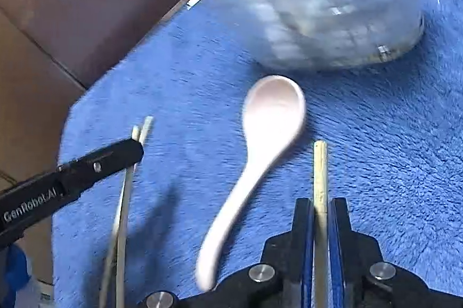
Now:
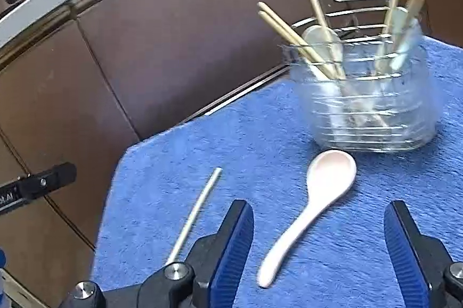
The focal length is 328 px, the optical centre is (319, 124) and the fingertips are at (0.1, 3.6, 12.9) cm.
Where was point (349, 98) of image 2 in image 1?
out of view
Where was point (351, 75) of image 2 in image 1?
out of view
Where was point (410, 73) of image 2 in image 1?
out of view
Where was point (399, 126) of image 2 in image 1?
[364, 30]
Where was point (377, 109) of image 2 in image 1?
[326, 8]
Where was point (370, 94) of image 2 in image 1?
out of view
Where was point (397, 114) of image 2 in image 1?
[357, 12]
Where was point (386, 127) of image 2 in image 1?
[344, 33]
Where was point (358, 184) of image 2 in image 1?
[316, 121]
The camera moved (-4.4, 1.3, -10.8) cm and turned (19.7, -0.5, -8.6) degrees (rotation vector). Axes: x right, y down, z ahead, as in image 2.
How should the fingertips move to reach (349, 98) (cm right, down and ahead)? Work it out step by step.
Match in image 1: out of view, so can't triangulate
Depth by eye ≈ 31.5 cm
Right of the camera = (x − centre x) × depth ÷ focal length = (349 − 319) × 31.5 ÷ 328 = 2.9 cm
Down from the camera = (y − centre y) × depth ÷ focal length = (98 − 124) × 31.5 ÷ 328 = -2.5 cm
From the fingertips = (right, down, depth) − fingertips = (2.9, -2.5, 31.5) − (0.1, 3.6, 12.9) = (2.8, -6.1, 18.6) cm
If I closed now, would that point be between the fingertips? no
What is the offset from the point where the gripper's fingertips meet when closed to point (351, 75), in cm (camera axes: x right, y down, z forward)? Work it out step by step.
Match in image 1: out of view, so can't triangulate
Depth by eye ≈ 30.5 cm
Right of the camera = (x − centre x) × depth ÷ focal length = (351 − 319) × 30.5 ÷ 328 = 3.0 cm
Down from the camera = (y − centre y) × depth ÷ focal length = (75 − 124) × 30.5 ÷ 328 = -4.6 cm
From the fingertips = (right, down, depth) − fingertips = (3.0, -4.6, 30.5) − (0.1, 3.6, 12.9) = (2.9, -8.2, 17.6) cm
If I closed now, would that point be between the fingertips? no
